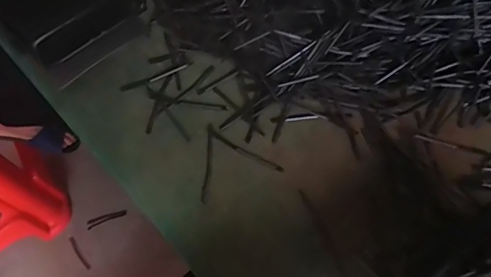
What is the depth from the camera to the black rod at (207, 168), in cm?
47.6
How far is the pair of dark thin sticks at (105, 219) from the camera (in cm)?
106.7
